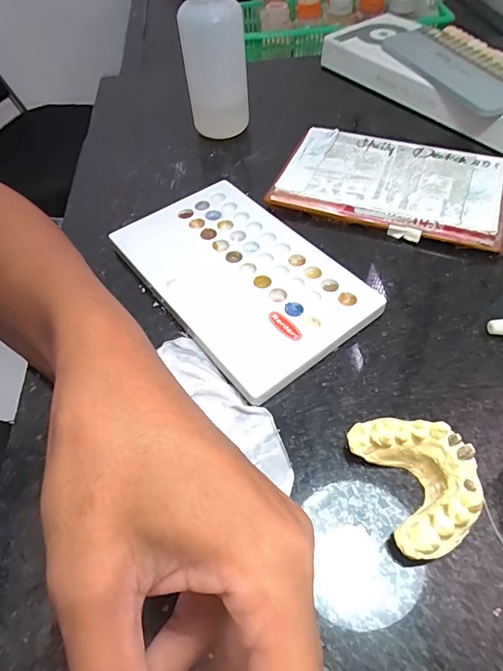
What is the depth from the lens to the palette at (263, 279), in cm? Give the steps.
Edge pixels: (173, 202), (318, 363)
Physical size parallel to the image plane ≈ 13.0 cm
Apparent size = √((318 - 173)² + (363 - 202)²) = 217 px
Focal length ≈ 420 px
Distance from the camera = focal length · physical size / apparent size = 420 · 13.0 / 217 = 25.2 cm
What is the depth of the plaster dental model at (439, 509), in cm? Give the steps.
Edge pixels: (377, 418), (444, 556)
Physical size parallel to the image plane ≈ 6.2 cm
Apparent size = √((444 - 377)² + (556 - 418)²) = 153 px
Distance from the camera = focal length · physical size / apparent size = 420 · 6.2 / 153 = 17.0 cm
